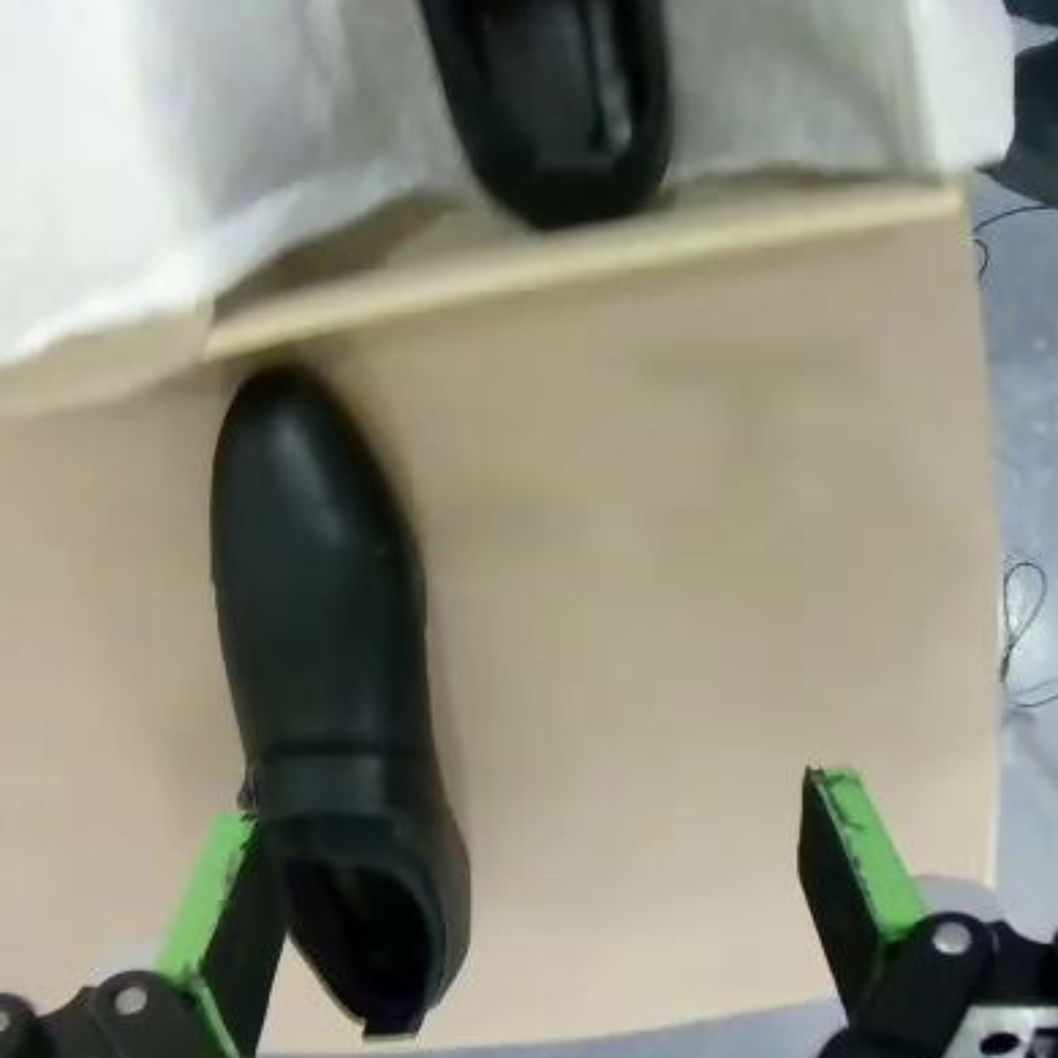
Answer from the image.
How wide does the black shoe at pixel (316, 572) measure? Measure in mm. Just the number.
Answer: 75
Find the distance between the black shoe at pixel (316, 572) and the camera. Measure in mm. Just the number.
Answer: 349
